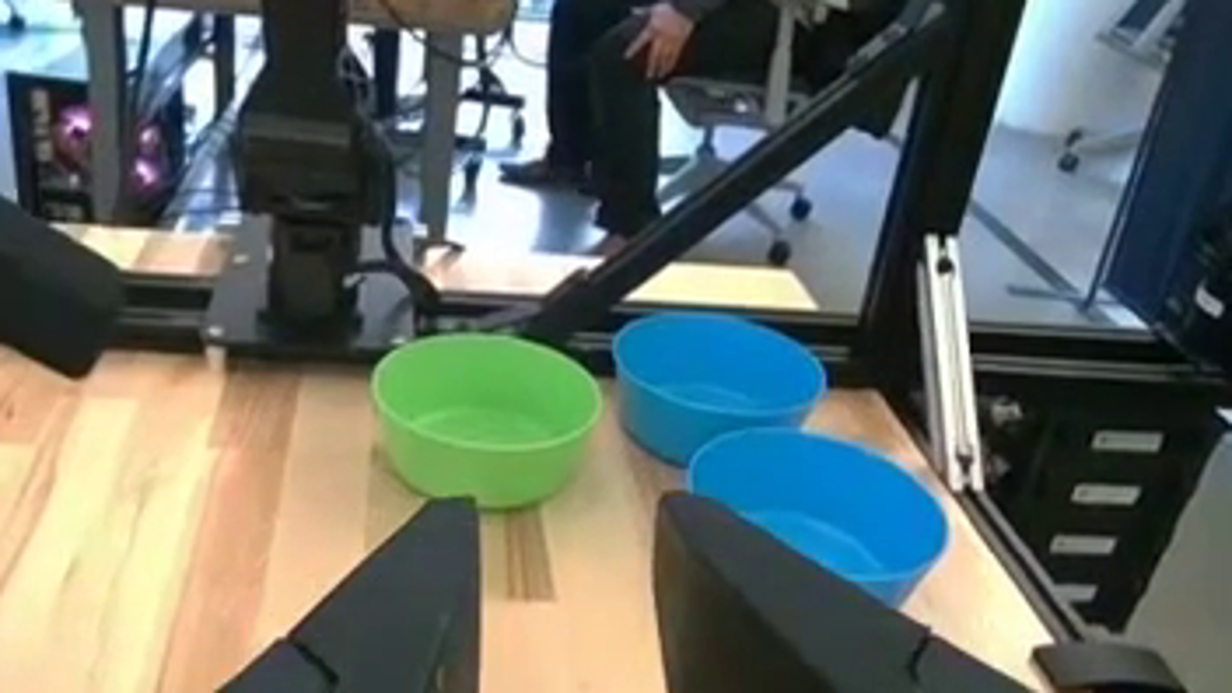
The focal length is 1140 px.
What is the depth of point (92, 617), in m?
0.479
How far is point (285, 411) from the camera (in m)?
0.637
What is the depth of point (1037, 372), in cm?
70.7
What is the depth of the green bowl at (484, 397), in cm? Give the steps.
Physical span ≈ 11.3 cm
Edges: (383, 421), (596, 421)
Span in the image = 596 − 383 = 213 px
Depth = focal length × physical span / span in the image = 1140 × 11.3 / 213 = 60.5 cm
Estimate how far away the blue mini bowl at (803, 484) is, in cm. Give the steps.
Physical span ≈ 11.2 cm
Edges: (726, 437), (935, 560)
Span in the image = √((935 − 726)² + (560 − 437)²) = 243 px
Depth = focal length × physical span / span in the image = 1140 × 11.2 / 243 = 52.5 cm
